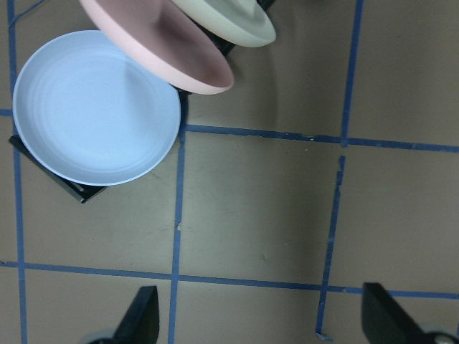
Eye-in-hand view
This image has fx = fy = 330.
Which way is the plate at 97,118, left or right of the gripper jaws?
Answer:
left
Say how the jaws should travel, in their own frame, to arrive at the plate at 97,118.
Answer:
left 0.201 m, up 0.099 m and forward 0.314 m
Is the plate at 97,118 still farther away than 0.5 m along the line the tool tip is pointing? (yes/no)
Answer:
no
